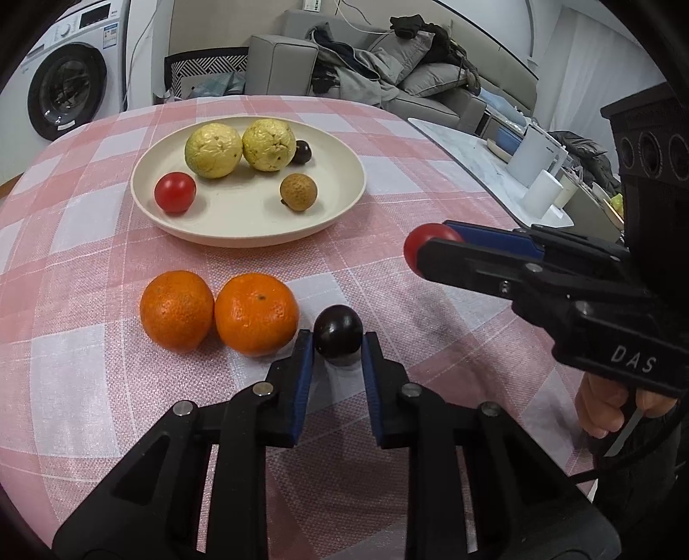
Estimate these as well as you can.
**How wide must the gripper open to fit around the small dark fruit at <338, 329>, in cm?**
2.3 cm

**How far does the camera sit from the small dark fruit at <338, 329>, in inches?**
4.5 in

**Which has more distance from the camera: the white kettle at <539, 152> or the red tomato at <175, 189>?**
the white kettle

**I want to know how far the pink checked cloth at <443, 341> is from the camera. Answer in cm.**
15.6 cm

